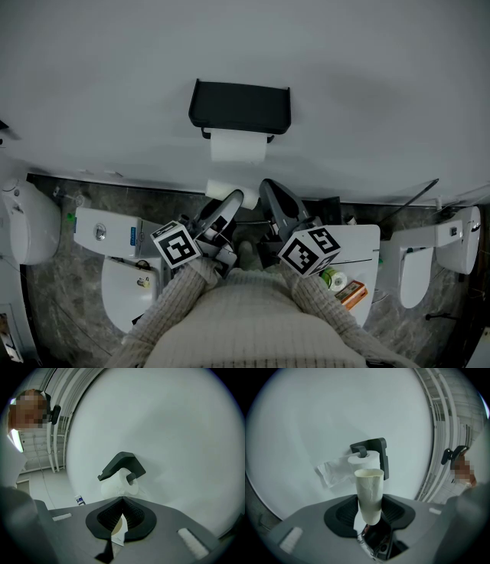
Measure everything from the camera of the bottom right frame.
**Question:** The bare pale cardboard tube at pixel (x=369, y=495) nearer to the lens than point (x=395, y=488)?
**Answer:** yep

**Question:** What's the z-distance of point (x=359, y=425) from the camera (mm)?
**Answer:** I'd estimate 199 millimeters.

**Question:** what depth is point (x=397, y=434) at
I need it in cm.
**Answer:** About 29.0 centimeters.

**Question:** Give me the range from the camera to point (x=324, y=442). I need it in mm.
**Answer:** Roughly 167 millimeters.

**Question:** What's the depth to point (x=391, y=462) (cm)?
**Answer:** The camera is 33.7 centimeters from point (x=391, y=462).

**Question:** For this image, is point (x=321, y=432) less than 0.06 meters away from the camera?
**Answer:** nope

